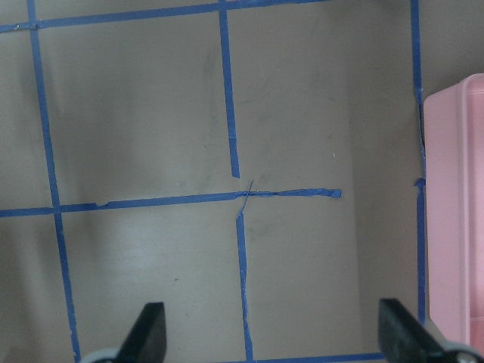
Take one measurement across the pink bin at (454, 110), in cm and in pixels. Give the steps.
Physical size ≈ 28.8 cm
Opposite edges: (453, 85), (453, 340)
Apparent size = 340 - 85 = 255 px
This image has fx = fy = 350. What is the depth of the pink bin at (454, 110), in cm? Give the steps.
Distance from the camera = focal length * physical size / apparent size = 350 * 28.8 / 255 = 39.5 cm
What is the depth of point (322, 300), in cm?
47.6
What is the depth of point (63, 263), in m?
0.48
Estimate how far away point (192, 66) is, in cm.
44.5
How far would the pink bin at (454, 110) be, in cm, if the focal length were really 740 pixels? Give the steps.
Distance from the camera = focal length * physical size / apparent size = 740 * 28.8 / 255 = 83.6 cm
